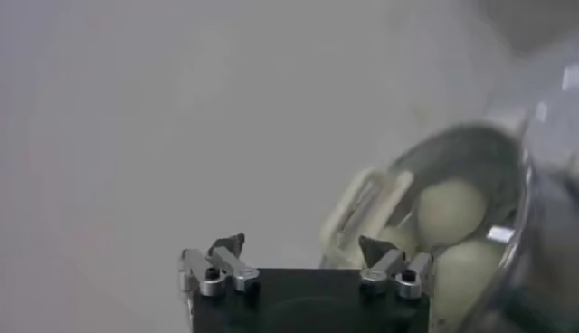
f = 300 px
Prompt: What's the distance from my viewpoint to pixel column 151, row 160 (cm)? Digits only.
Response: 57.0

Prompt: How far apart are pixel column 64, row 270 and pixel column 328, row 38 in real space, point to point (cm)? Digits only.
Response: 69.8

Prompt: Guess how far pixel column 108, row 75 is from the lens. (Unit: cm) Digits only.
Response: 56.5

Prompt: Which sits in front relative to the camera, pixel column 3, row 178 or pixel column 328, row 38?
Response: pixel column 3, row 178

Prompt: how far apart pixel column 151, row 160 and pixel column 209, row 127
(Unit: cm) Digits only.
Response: 12.7

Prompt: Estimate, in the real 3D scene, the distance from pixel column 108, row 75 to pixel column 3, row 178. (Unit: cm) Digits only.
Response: 25.6

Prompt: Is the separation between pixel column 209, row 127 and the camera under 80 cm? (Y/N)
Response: Y

